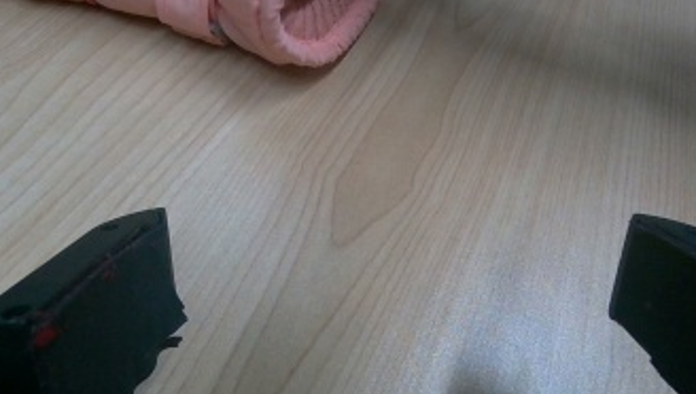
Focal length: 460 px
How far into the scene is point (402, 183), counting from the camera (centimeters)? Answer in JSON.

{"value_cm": 15.2}

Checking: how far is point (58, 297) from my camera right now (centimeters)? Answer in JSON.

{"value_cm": 5.9}

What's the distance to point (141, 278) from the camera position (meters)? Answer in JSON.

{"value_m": 0.076}

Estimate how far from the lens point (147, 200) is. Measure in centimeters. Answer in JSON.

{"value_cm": 13.8}

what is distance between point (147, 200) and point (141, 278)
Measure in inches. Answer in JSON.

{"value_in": 2.7}

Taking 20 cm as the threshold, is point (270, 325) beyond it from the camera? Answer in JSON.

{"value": false}

